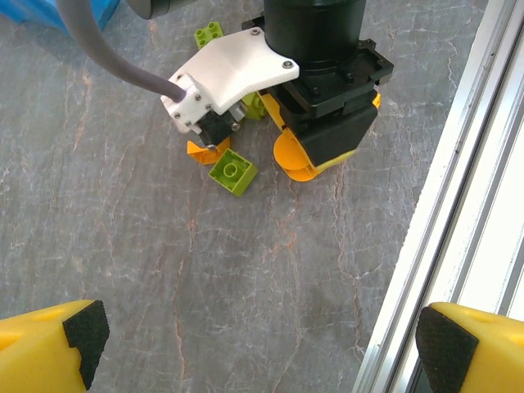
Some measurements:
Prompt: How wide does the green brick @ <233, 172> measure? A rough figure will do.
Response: Around 4 centimeters

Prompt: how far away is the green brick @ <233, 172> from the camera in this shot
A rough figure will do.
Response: Around 31 centimeters

